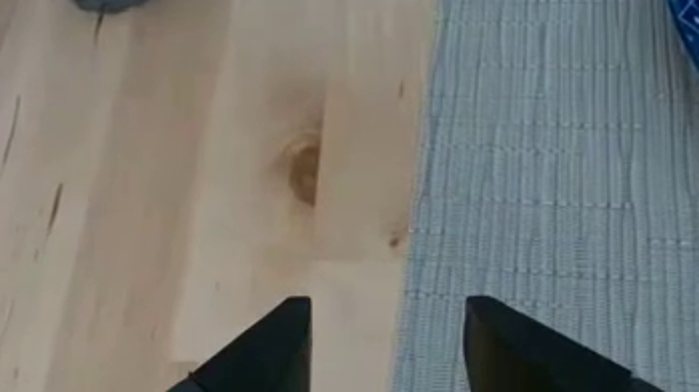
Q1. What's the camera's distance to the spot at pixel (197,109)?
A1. 256 mm

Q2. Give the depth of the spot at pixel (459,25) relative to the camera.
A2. 258 mm

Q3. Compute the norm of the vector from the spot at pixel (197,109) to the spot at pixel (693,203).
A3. 182 mm

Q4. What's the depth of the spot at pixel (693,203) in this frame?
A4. 214 mm

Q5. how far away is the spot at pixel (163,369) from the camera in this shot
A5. 213 mm

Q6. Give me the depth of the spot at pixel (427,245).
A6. 220 mm

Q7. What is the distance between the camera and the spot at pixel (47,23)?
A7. 287 mm

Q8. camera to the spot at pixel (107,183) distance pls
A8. 247 mm

